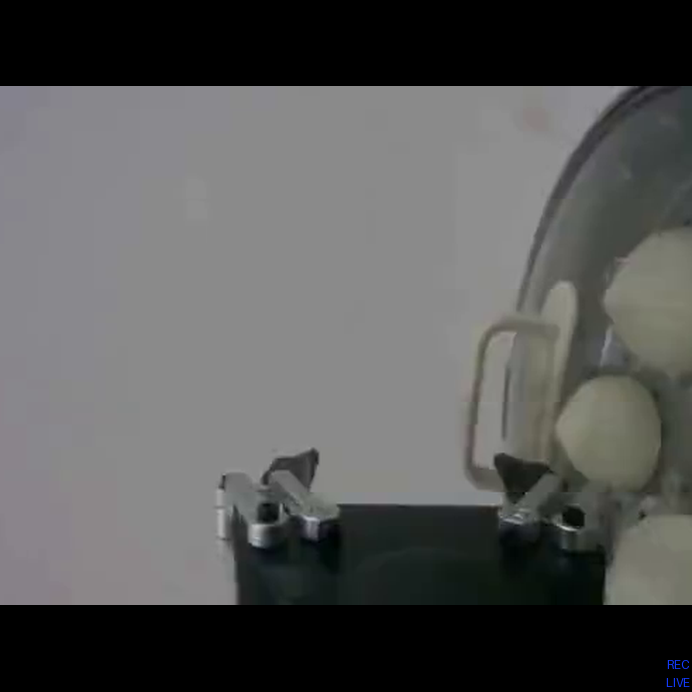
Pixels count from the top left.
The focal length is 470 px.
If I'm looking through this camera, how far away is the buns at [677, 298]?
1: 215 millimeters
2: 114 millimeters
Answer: 1
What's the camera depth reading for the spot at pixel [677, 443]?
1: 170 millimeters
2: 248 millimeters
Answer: 2
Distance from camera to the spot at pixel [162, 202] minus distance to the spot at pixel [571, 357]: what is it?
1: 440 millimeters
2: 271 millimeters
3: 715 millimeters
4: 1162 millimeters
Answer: 2
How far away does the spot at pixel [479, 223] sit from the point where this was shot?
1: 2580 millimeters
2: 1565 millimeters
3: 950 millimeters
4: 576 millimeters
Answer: 4
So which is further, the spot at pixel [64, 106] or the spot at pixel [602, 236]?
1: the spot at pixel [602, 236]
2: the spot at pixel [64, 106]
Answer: 2
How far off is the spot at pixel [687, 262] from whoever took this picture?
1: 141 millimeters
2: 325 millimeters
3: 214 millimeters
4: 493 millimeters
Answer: 3
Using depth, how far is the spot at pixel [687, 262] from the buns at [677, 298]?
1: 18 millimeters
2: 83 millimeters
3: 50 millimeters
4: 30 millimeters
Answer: 1
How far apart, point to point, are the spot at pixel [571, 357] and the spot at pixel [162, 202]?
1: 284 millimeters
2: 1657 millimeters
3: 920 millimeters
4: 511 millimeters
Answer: 4
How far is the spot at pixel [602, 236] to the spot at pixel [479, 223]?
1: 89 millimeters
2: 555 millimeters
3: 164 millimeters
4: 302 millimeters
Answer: 4
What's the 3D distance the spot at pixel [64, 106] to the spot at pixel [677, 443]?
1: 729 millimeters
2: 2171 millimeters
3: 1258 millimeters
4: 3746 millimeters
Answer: 1
